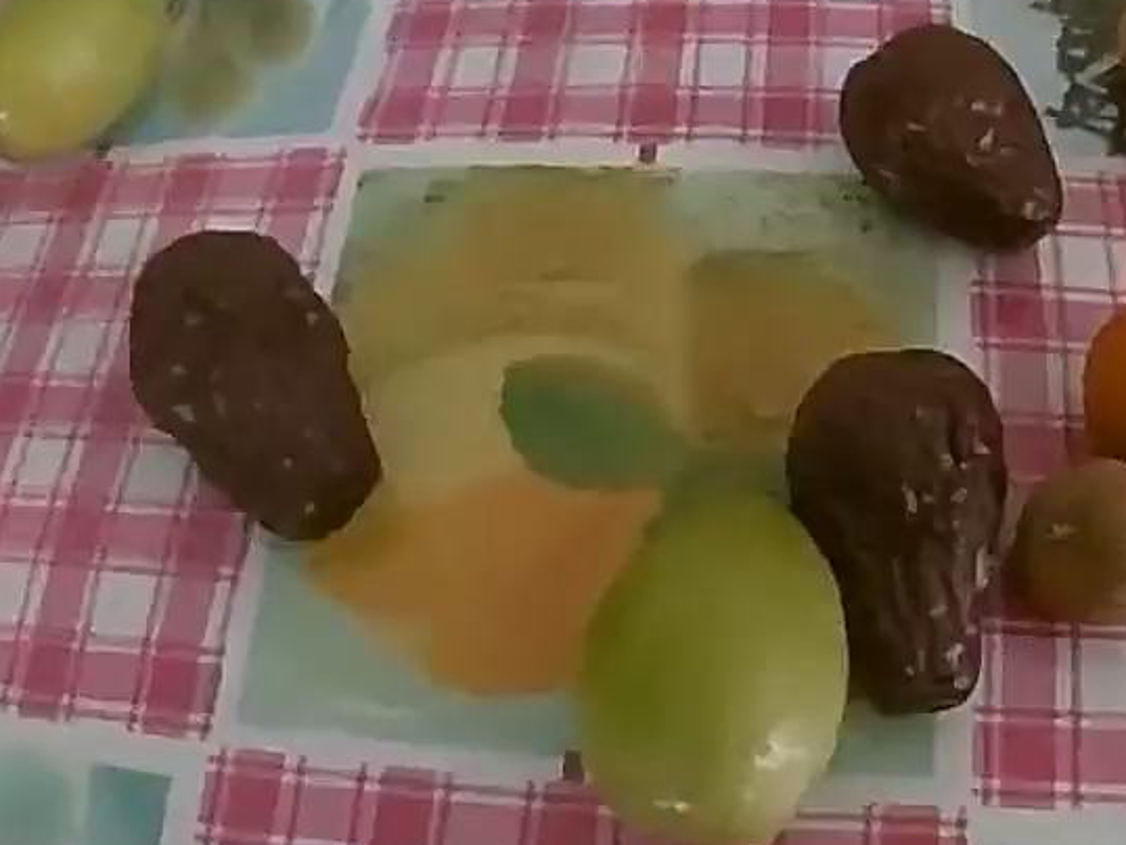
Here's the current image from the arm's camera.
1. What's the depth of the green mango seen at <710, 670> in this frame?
Somewhere near 170 mm.
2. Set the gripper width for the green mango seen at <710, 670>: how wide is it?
37 mm wide.
